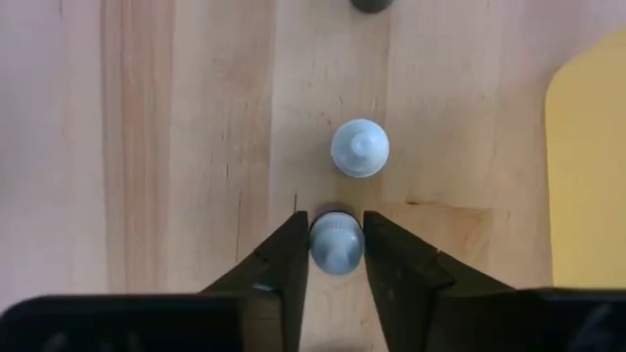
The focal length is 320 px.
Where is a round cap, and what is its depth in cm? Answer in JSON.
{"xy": [359, 146], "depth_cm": 8.7}
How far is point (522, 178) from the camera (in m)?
0.122
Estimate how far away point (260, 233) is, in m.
0.134
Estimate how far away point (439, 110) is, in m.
0.125
